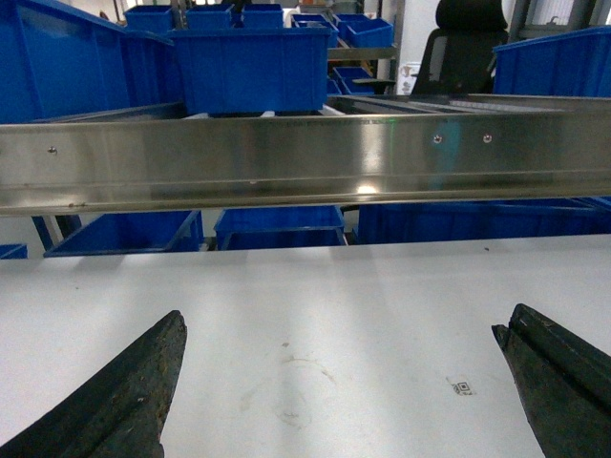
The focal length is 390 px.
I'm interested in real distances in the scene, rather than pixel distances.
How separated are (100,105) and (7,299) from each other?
1.273 feet

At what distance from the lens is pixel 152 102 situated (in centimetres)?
84.7

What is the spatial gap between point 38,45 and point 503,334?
651 mm

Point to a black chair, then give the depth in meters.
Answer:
(467, 43), 1.618 meters

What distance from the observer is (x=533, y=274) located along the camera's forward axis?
468mm

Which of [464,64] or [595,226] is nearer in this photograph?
[595,226]

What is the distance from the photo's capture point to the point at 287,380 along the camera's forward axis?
333mm

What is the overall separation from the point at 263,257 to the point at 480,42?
1548 millimetres

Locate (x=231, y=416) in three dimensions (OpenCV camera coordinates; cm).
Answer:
(-6.5, 14.0, 30.2)

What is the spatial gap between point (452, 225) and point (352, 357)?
53.2 cm

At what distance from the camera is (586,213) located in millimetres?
812

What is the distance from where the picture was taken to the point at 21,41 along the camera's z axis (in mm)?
480

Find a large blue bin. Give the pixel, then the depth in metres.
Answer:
[253,68], 0.836 metres

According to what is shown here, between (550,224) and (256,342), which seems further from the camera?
(550,224)

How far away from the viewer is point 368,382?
1.087ft

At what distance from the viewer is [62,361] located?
13.91 inches

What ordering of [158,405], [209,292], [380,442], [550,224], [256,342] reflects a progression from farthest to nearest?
[550,224] > [209,292] > [256,342] > [380,442] > [158,405]

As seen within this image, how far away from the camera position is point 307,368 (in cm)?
34.4

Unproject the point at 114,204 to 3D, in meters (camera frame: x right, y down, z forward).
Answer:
(-0.224, -0.038, 0.431)
